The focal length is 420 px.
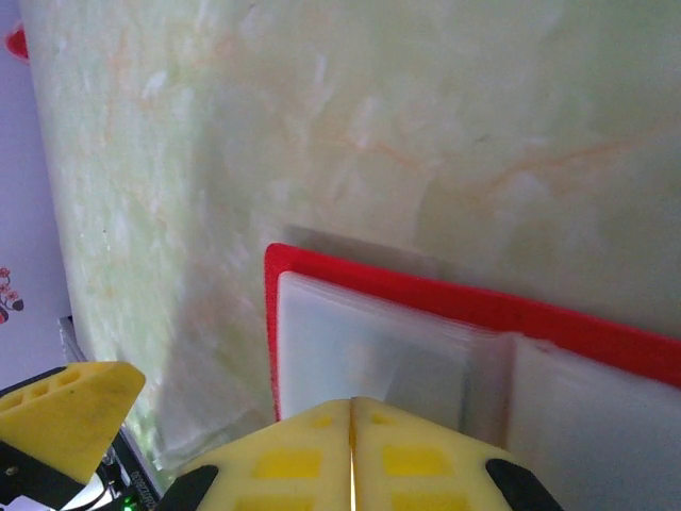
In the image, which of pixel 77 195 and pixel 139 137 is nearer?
pixel 139 137

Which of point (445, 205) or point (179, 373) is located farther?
point (179, 373)

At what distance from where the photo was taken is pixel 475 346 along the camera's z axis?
7.5cm

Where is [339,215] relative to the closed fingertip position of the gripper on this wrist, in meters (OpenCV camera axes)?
(-0.003, -0.047, 0.014)

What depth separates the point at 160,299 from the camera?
0.732ft

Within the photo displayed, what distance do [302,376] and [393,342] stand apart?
0.038 meters

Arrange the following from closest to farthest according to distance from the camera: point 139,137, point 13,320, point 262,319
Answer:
point 262,319, point 139,137, point 13,320

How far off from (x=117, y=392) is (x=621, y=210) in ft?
0.706

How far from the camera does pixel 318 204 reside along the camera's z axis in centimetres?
11.2

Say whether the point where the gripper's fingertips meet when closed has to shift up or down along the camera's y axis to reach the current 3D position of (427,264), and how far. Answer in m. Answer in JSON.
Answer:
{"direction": "up", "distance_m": 0.035}

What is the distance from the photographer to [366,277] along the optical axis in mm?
96

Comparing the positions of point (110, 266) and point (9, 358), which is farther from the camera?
point (9, 358)

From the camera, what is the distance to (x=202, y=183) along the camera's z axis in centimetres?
16.0

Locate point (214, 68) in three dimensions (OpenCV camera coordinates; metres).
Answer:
(-0.043, -0.063, 0.139)

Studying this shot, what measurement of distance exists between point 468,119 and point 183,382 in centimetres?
20.2

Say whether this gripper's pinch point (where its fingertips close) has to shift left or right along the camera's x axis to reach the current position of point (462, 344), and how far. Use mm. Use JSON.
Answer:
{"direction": "right", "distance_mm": 20}

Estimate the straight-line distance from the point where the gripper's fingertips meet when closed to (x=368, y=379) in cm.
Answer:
0.9

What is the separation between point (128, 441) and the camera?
1.175ft

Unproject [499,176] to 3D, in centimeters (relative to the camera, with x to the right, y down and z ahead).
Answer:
(2.8, -1.4, 7.4)

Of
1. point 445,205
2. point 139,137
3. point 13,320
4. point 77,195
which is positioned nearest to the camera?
point 445,205

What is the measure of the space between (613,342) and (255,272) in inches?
4.24

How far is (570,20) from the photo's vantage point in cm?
6.2

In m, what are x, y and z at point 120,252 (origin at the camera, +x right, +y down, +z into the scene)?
(-0.142, -0.002, 0.263)

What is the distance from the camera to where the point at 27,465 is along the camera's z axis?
7.28 inches

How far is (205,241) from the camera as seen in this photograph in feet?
0.550

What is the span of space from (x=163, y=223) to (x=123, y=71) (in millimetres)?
78

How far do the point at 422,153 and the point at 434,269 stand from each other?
24mm
